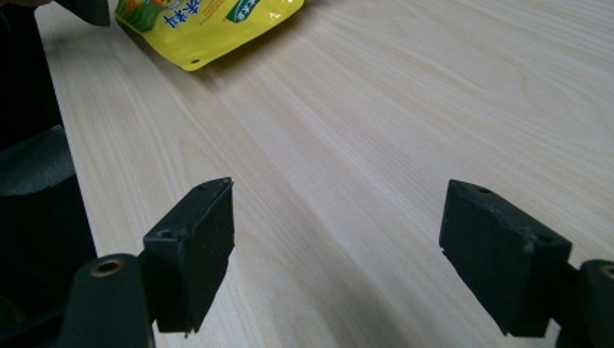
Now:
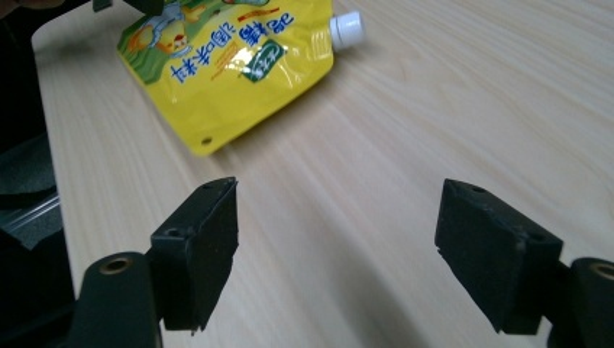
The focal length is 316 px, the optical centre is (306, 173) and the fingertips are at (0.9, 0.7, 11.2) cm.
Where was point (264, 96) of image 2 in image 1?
[245, 30]
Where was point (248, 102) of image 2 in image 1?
[231, 35]
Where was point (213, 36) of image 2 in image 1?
out of view
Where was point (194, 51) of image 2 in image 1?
[184, 4]
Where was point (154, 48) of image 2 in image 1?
[148, 4]
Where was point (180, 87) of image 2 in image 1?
[172, 31]
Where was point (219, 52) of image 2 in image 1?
[206, 3]
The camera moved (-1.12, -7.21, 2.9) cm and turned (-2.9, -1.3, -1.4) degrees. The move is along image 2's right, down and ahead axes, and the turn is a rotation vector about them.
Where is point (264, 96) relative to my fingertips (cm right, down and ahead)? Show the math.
Same point in image 1: (245, 30)
Lens distortion: small
With the camera's turn undone = (245, 30) rotated by (2.9, 1.3, 1.4) degrees = (255, 9)
Disparity in y = 9 − 96 = -87 px
Pixels from centre = 9 − 173 = -164 px
Depth = (focal length × move down − pixels from centre × move ahead) / disparity = (316 × (-7.21) − (-164) × 2.9) / (-87) = (-2278.36 − (-475.6)) / (-87) = -1802.76 / (-87) = 20.7 cm
Right of the camera = (x − centre x) × depth / focal length = (264 − 306) × 20.7 / 316 = -2.8 cm
Down from the camera = (y − centre y) × depth / focal length = (96 − 173) × 20.7 / 316 = -5.0 cm
Offset = (right, down, depth) − fingertips = (-2.8, -5.0, 20.7) − (0.9, 0.7, 11.2) = (-3.7, -5.7, 9.5) cm
Would the fingertips close on that exact spot? no
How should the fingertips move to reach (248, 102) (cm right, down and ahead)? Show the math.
Same point in image 1: (231, 35)
Lens distortion: small
With the camera's turn undone = (231, 35) rotated by (2.9, 1.3, 1.4) degrees = (240, 15)
Disparity in y = 15 − 102 = -87 px
Pixels from centre = 15 − 173 = -158 px
Depth = (focal length × move down − pixels from centre × move ahead) / disparity = (316 × (-7.21) − (-158) × 2.9) / (-87) = (-2278.36 − (-458.2)) / (-87) = -1820.16 / (-87) = 20.9 cm
Right of the camera = (x − centre x) × depth / focal length = (248 − 306) × 20.9 / 316 = -3.8 cm
Down from the camera = (y − centre y) × depth / focal length = (102 − 173) × 20.9 / 316 = -4.7 cm
Offset = (right, down, depth) − fingertips = (-3.8, -4.7, 20.9) − (0.9, 0.7, 11.2) = (-4.7, -5.4, 9.7) cm
Would the fingertips close on that exact spot? no
